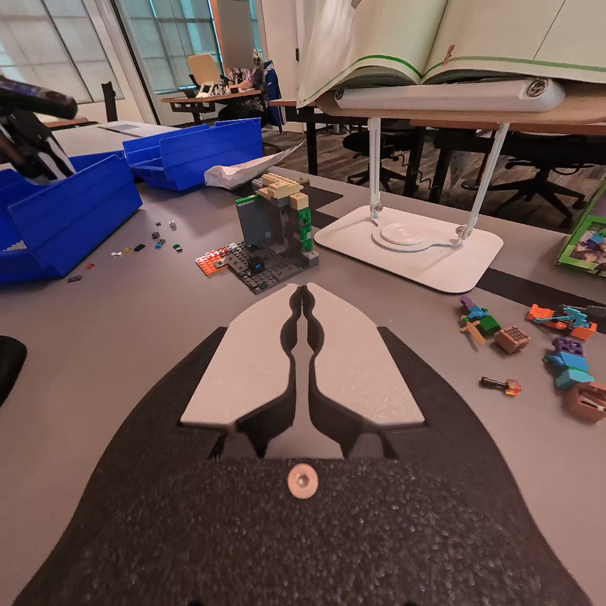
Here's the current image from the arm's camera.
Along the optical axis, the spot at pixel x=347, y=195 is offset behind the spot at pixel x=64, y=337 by 243 millimeters.
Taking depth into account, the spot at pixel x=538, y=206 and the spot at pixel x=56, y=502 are 2709 millimeters apart.
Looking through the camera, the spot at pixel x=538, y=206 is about 1890 millimeters away.
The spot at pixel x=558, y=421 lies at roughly 176 millimeters from the camera.
